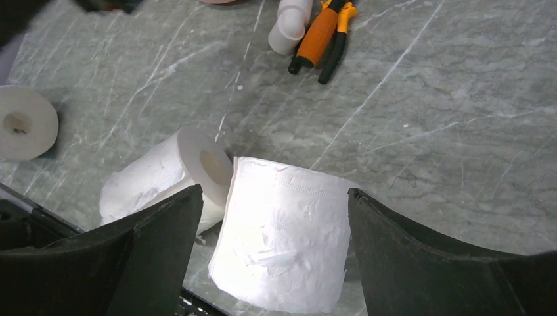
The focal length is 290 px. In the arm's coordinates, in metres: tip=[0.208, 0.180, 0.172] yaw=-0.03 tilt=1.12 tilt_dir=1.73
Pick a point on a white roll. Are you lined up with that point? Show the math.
White roll: pixel (279, 258)
Where the gripper would land if lowered straight down: (305, 199)
Error right in the picture ≈ -0.019 m
Error up in the picture ≈ -0.041 m
Picture right, in the arm's axes = (cos(yaw), sin(yaw)) = (cos(-0.03), sin(-0.03)) = (1.000, -0.030)
Picture up, in the arm's axes = (-sin(yaw), cos(yaw)) = (0.030, 1.000)
Move = error right × picture right + error up × picture up = -0.019 × (1.000, -0.030) + (-0.041) × (0.030, 1.000) = (-0.020, -0.040) m
Goal = tip + move = (0.208, 0.180) + (-0.020, -0.040) = (0.188, 0.140) m
Length of the move = √((-0.020)² + (-0.040)²) = 0.045 m
Lined up (within 0.02 m)? 0.045 ≥ 0.02, so no
